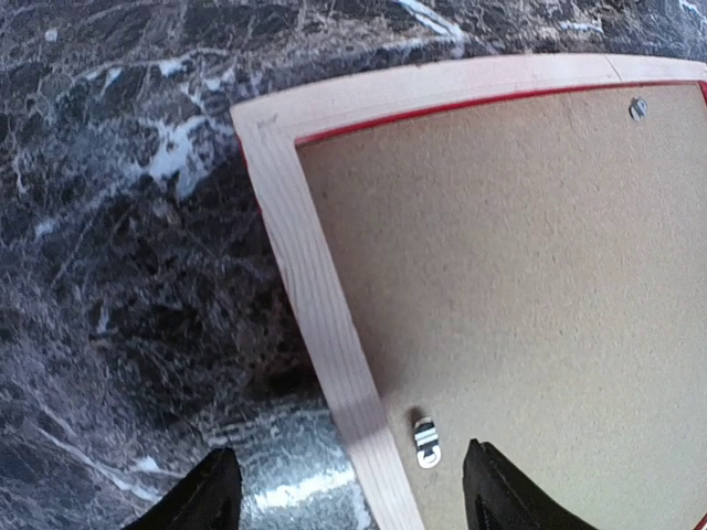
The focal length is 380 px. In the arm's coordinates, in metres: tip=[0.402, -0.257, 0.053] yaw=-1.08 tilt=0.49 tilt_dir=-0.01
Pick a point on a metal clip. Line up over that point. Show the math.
Metal clip: at (425, 433)
Going straight down, the gripper lands at: (327, 419)
Offset right in the image ~ 0.033 m
Offset up in the image ~ -0.006 m
Image right, in the arm's axes = (cos(yaw), sin(yaw)) = (cos(-1.08), sin(-1.08)) = (0.471, -0.882)
Image up, in the arm's axes = (-sin(yaw), cos(yaw)) = (0.882, 0.471)
Move = offset right * image right + offset up * image up = 0.033 * (0.471, -0.882) + (-0.006) * (0.882, 0.471) = (0.010, -0.032) m
New position = tip + move = (0.402, -0.257) + (0.010, -0.032) = (0.412, -0.289) m
Distance to move = sqrt(0.010**2 + (-0.032)**2) = 0.034 m
Lined up before the move (within 0.02 m)? 0.034 >= 0.02, so no
